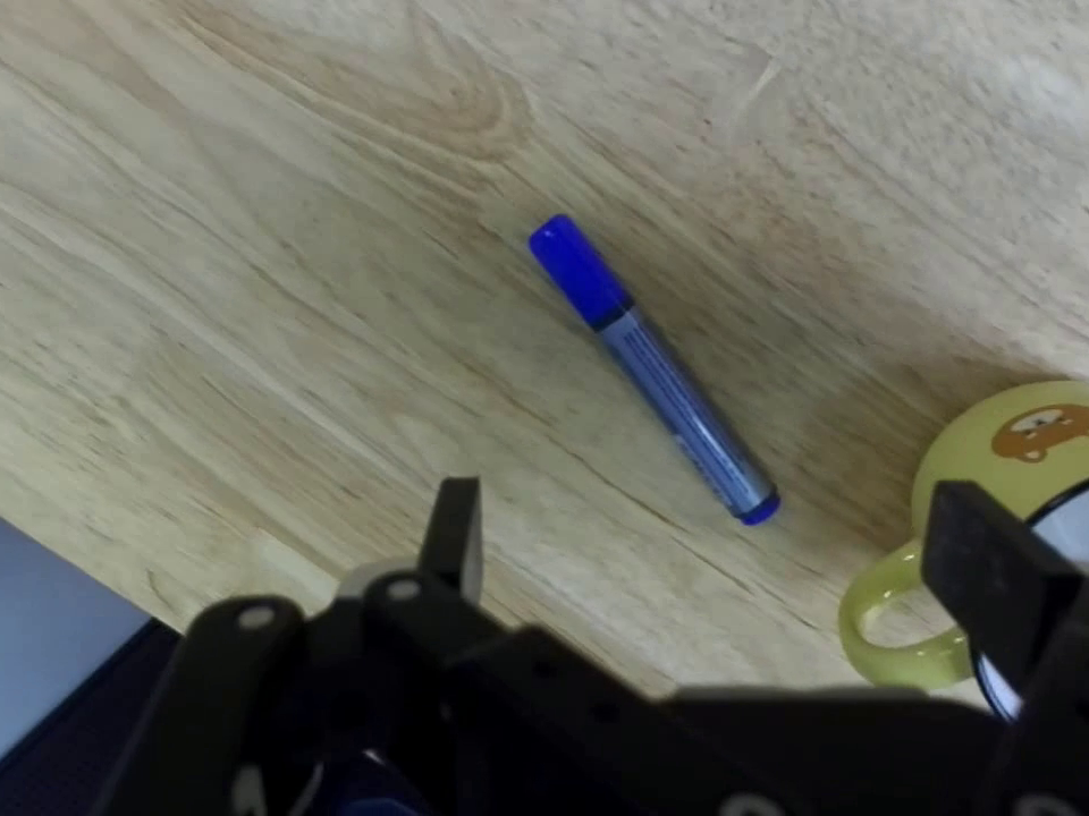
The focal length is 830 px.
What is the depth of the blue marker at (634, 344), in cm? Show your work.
Actual size ≈ 12.7 cm
Edges: (543, 223), (767, 518)
Apparent size = √((767 − 543)² + (518 − 223)²) = 370 px
Depth = focal length × actual size ÷ apparent size = 830 × 12.7 ÷ 370 = 28.5 cm
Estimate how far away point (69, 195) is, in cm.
30.8
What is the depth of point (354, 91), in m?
0.281
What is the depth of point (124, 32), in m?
0.286
